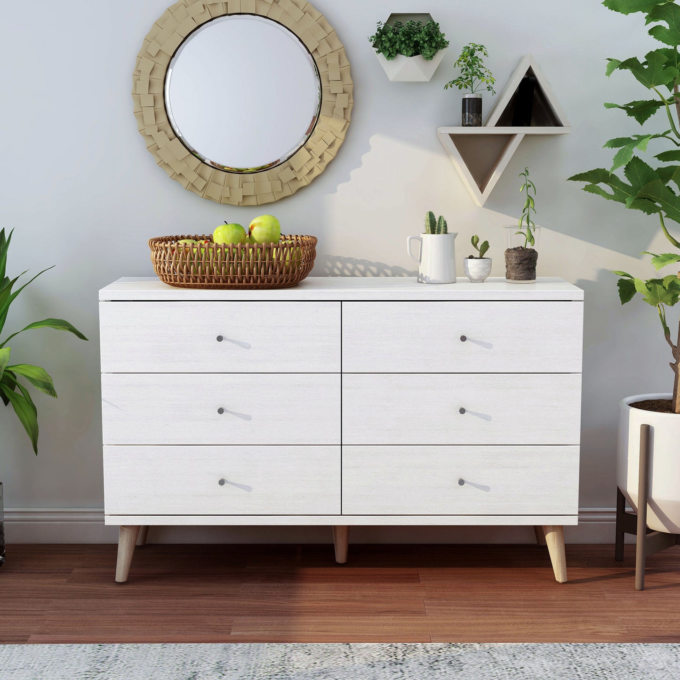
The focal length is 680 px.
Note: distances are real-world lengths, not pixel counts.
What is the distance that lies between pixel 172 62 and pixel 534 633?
1922 mm

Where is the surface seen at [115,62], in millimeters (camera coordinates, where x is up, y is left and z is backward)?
(859, 696, -2115)

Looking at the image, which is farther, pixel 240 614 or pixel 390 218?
pixel 390 218

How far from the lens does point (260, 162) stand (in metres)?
2.16

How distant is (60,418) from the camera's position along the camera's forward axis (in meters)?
2.27

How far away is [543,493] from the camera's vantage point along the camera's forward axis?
1.88 meters

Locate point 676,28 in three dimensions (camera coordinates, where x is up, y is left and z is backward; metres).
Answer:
(0.77, -0.84, -1.70)

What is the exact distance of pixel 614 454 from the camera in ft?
7.54

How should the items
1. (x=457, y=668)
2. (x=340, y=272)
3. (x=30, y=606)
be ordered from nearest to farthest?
(x=457, y=668) → (x=30, y=606) → (x=340, y=272)

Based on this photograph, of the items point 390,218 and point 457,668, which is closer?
point 457,668

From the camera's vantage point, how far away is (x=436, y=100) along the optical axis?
2.13 meters

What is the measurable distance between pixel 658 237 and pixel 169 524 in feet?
5.83

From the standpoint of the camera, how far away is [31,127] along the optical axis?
7.04 ft

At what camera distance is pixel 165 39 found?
2.08m

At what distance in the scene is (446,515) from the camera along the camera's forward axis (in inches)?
74.6

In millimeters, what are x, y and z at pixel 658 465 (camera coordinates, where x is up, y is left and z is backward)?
(-346, -876, -1883)

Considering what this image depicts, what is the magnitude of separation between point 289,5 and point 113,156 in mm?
715

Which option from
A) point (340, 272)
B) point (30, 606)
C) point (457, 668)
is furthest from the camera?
point (340, 272)

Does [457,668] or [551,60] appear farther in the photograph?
[551,60]

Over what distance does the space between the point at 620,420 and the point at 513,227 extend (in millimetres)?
655

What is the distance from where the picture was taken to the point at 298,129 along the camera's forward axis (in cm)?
214

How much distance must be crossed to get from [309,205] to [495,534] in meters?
1.25

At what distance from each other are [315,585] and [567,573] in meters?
0.76
